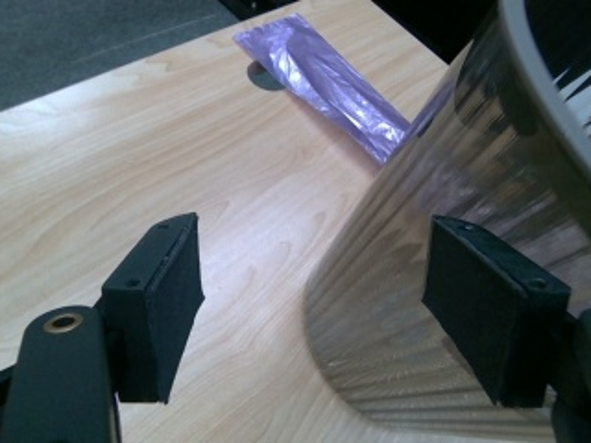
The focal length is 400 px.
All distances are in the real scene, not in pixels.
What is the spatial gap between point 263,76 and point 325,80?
0.251 ft

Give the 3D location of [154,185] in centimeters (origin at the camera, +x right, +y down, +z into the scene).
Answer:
(-12.4, -3.2, 34.7)

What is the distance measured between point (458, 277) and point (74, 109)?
1.249 feet

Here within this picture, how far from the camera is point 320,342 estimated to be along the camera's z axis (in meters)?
0.30

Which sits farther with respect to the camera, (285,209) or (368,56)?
(368,56)

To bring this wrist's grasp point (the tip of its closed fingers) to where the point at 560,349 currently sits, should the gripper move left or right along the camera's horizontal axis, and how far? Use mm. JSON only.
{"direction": "right", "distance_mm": 39}

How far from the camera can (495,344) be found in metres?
0.08

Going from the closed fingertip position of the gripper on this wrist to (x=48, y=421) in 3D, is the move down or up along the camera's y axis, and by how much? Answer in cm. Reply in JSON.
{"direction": "down", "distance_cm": 1.7}

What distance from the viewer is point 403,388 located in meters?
0.23

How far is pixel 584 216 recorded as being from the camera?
103mm

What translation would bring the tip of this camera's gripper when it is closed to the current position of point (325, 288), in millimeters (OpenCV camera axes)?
(16, 39, 165)

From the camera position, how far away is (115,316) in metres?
0.07

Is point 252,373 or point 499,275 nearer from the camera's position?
point 499,275

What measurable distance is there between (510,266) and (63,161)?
1.168 ft

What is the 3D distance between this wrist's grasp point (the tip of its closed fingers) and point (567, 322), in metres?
0.06

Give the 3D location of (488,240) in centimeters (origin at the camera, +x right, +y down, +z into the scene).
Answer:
(4.2, 0.4, 8.8)

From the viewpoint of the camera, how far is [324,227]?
37.7 cm

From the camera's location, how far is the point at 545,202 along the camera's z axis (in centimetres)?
11.1

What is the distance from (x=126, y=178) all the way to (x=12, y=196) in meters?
0.09

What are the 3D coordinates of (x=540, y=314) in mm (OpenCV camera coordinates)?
(42, 16, 70)

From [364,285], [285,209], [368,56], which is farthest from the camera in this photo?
[368,56]

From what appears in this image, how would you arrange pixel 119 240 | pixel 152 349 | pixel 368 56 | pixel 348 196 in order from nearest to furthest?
pixel 152 349 → pixel 119 240 → pixel 348 196 → pixel 368 56

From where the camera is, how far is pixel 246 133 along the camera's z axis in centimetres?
40.5

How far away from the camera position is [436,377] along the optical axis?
0.20 metres

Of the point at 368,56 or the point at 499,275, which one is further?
the point at 368,56

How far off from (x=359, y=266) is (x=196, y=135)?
0.768 ft

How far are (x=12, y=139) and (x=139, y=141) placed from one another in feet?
0.34
